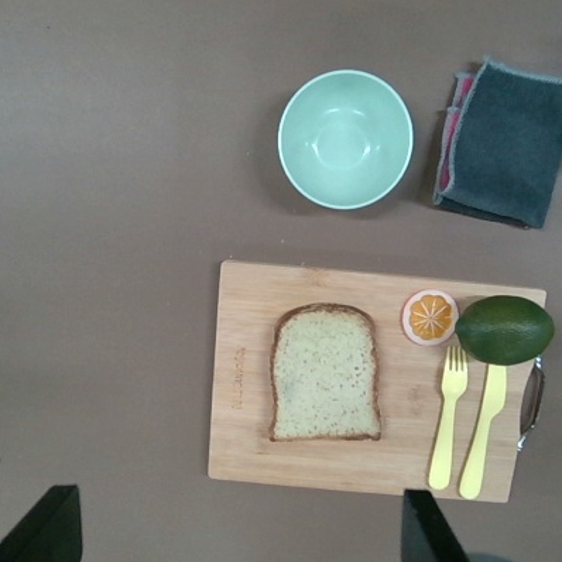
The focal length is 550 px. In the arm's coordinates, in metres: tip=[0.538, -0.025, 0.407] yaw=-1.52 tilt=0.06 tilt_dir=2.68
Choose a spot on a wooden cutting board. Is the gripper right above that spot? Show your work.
Wooden cutting board: at (259, 293)
Spot straight below the gripper: (280, 296)
Offset right in the image ~ -0.021 m
Offset up in the image ~ 0.004 m
Image right, in the arm's axes = (cos(yaw), sin(yaw)) = (cos(-1.52), sin(-1.52)) = (0.051, -0.999)
Image up, in the arm's axes = (-sin(yaw), cos(yaw)) = (0.999, 0.051)
Move = offset right * image right + offset up * image up = -0.021 * (0.051, -0.999) + 0.004 * (0.999, 0.051) = (0.003, 0.021) m
New position = tip + move = (0.538, -0.025) + (0.003, 0.021) = (0.541, -0.004) m
Distance to move = sqrt(0.003**2 + 0.021**2) = 0.021 m
Lined up (within 0.02 m)? 0.021 >= 0.02, so no
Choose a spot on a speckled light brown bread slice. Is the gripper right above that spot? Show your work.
Speckled light brown bread slice: at (325, 346)
Spot straight below the gripper: (280, 296)
Offset right in the image ~ 0.046 m
Offset up in the image ~ -0.052 m
Image right, in the arm's axes = (cos(yaw), sin(yaw)) = (cos(-1.52), sin(-1.52)) = (0.051, -0.999)
Image up, in the arm's axes = (-sin(yaw), cos(yaw)) = (0.999, 0.051)
Move = offset right * image right + offset up * image up = 0.046 * (0.051, -0.999) + (-0.052) * (0.999, 0.051) = (-0.050, -0.049) m
New position = tip + move = (0.538, -0.025) + (-0.050, -0.049) = (0.488, -0.074) m
Distance to move = sqrt((-0.050)**2 + (-0.049)**2) = 0.070 m
Lined up (within 0.02 m)? 0.070 >= 0.02, so no
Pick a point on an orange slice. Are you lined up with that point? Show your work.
Orange slice: at (431, 311)
Spot straight below the gripper: (280, 296)
Offset right in the image ~ 0.152 m
Offset up in the image ~ -0.015 m
Image right, in the arm's axes = (cos(yaw), sin(yaw)) = (cos(-1.52), sin(-1.52)) = (0.051, -0.999)
Image up, in the arm's axes = (-sin(yaw), cos(yaw)) = (0.999, 0.051)
Move = offset right * image right + offset up * image up = 0.152 * (0.051, -0.999) + (-0.015) * (0.999, 0.051) = (-0.007, -0.153) m
New position = tip + move = (0.538, -0.025) + (-0.007, -0.153) = (0.531, -0.178) m
Distance to move = sqrt((-0.007)**2 + (-0.153)**2) = 0.153 m
Lined up (within 0.02 m)? 0.153 >= 0.02, so no
